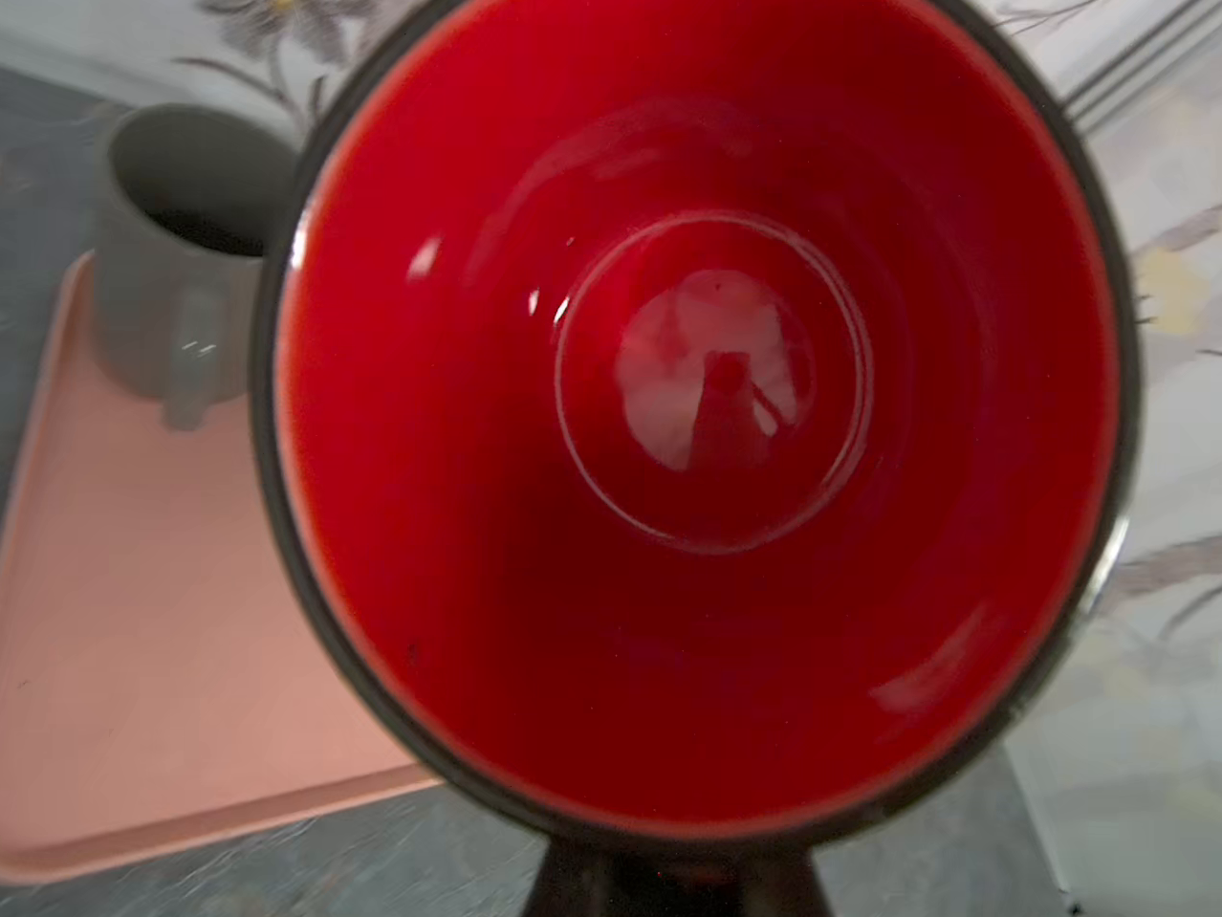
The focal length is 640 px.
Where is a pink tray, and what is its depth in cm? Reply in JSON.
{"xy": [165, 721], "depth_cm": 26.0}
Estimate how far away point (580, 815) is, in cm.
6.5
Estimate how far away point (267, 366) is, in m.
0.07
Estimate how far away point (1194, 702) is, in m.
0.59
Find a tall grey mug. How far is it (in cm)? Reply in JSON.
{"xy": [197, 171], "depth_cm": 28.6}
